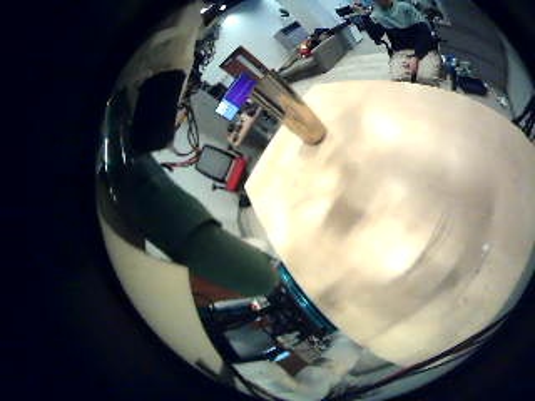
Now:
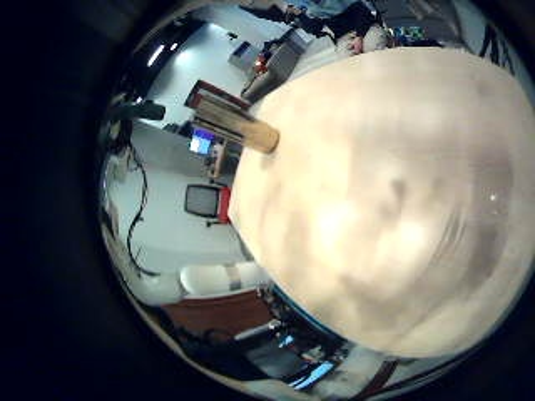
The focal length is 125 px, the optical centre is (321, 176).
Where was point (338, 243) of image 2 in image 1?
[363, 244]
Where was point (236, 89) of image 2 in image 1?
[275, 65]
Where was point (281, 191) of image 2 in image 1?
[317, 184]
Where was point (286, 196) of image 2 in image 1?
[322, 190]
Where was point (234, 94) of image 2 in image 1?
[272, 69]
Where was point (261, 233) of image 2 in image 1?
[283, 215]
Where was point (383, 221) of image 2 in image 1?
[405, 236]
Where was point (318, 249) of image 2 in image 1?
[342, 245]
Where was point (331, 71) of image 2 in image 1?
[390, 88]
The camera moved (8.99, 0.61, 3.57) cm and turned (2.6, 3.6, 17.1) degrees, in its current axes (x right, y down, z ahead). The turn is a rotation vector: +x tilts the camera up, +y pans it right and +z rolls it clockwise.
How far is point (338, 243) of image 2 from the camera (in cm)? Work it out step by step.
In image 1: (363, 244)
Lens distortion: too large to triangulate
Depth by eye ≈ 22.0 cm
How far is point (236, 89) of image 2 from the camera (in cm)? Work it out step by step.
In image 1: (275, 65)
Lens distortion: too large to triangulate
Depth by eye ≈ 274.1 cm
